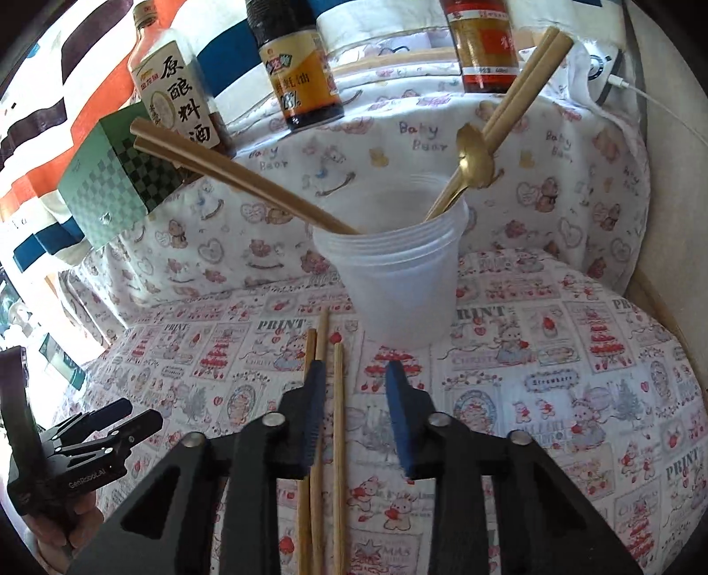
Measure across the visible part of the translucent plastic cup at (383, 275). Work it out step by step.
True span: about 12.8 cm
Opposite edges: (374, 339), (398, 177)
Span in pixels = sqrt((398 - 374)^2 + (339 - 177)^2) = 164 px
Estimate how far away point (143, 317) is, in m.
0.36
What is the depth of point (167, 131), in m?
0.08
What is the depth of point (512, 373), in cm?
15.9
